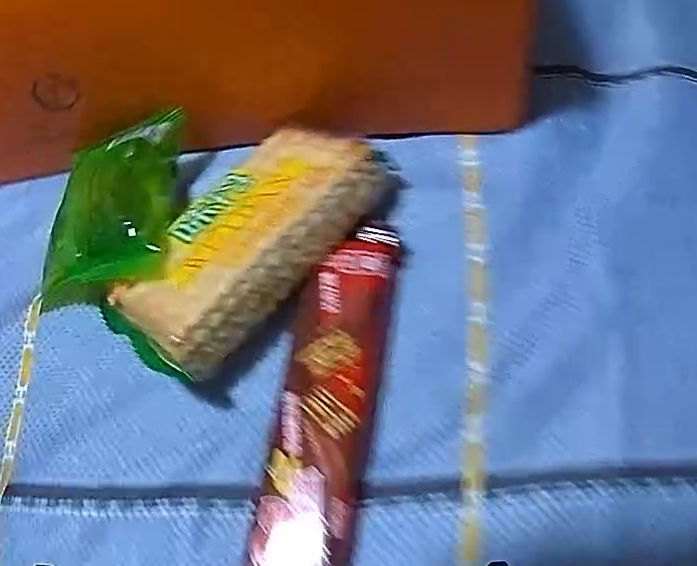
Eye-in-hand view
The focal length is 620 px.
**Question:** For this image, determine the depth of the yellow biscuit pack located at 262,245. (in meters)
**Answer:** 0.182 meters

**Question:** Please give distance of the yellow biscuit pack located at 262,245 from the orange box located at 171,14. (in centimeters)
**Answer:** 7.7 centimeters

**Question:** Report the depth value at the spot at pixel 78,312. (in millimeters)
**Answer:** 206 millimeters

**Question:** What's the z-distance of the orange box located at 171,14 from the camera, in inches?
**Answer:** 6.7 inches

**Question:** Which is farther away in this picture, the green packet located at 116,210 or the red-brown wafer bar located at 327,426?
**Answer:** The green packet

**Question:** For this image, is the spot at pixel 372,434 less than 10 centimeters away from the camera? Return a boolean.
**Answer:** False

